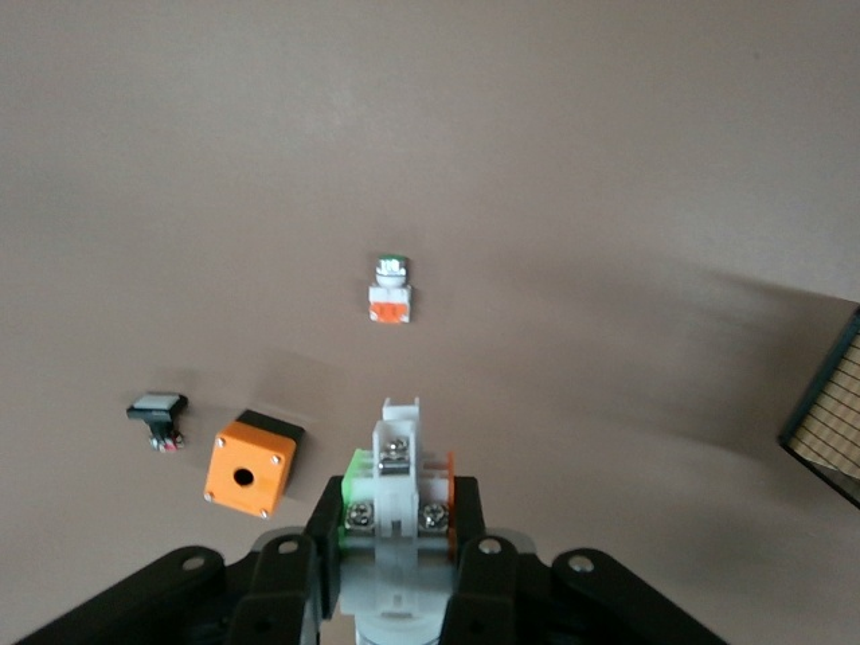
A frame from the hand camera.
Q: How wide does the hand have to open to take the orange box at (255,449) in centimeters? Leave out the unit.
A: 7.8
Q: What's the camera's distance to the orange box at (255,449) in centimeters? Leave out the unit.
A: 51.0
